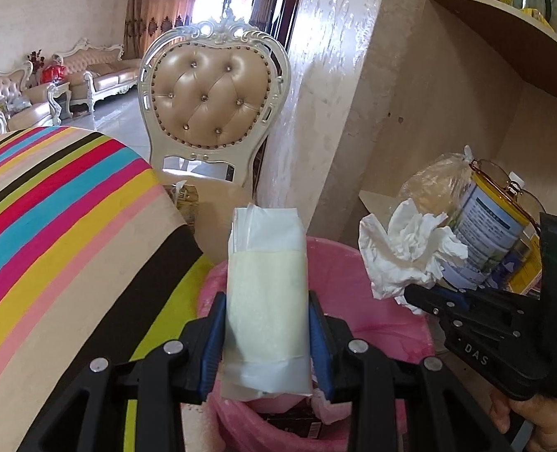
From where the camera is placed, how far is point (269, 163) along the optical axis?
111.9cm

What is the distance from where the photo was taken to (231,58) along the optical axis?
725 mm

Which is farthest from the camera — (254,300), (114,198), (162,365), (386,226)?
(386,226)

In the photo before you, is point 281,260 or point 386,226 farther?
point 386,226

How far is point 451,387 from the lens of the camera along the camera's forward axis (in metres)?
0.049

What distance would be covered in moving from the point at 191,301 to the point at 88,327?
4.07 inches

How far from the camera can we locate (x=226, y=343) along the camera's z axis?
0.094 m

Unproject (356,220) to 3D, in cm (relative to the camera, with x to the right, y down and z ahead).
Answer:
(14.4, -1.0, 45.5)

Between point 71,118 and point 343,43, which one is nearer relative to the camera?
point 343,43

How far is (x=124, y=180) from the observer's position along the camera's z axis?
1.115 ft

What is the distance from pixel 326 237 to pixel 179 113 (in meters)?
0.677

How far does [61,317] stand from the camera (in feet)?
0.522

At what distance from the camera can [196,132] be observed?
2.769 feet

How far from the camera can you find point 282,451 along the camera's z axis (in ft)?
0.395

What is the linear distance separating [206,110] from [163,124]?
18.6cm

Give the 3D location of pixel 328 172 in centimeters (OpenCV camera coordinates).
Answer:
(8.5, -9.2, 42.3)

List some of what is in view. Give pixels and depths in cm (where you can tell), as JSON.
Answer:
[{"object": "pink-lined trash bin", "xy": [374, 308], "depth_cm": 30.7}, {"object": "striped cloth", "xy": [40, 234]}, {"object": "wall pillar", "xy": [309, 109], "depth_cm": 58.7}, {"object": "padded chair", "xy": [209, 93], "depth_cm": 75.9}, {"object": "tissue pack", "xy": [265, 295], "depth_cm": 10.4}]

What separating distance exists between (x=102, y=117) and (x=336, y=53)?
12.364 ft
